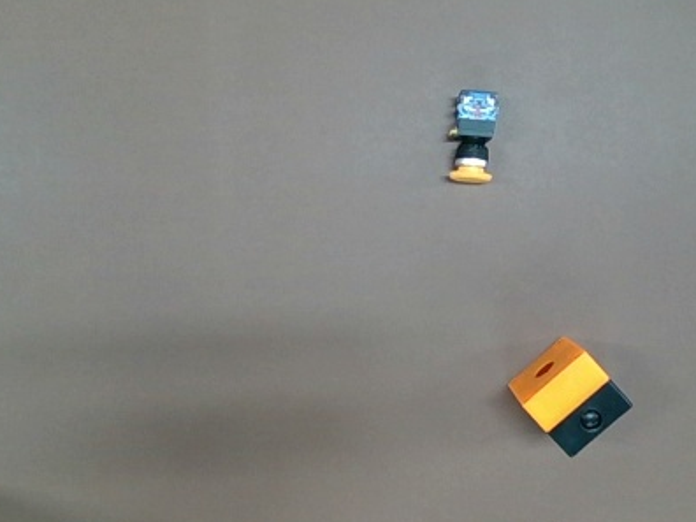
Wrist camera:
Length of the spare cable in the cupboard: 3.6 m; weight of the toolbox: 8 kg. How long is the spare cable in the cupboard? 3.6 m
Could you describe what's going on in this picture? A plain grey-brown surface is seen from above, mostly empty on the left. Two small objects lie on the right side: a push-button switch with a yellow-orange cap near the top, and a yellow-orange and black box near the bottom. Soft shadows fall across the lower part of the surface.
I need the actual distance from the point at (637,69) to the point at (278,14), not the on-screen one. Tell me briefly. I'd say 12.9 in.
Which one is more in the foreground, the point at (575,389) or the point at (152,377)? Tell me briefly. The point at (575,389) is the nearer one.
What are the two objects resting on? A plain grey-brown surface
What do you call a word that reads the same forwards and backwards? A palindrome
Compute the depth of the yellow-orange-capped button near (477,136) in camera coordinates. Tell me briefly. 23.7 in.
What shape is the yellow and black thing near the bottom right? It is a boxy block with straight edges.
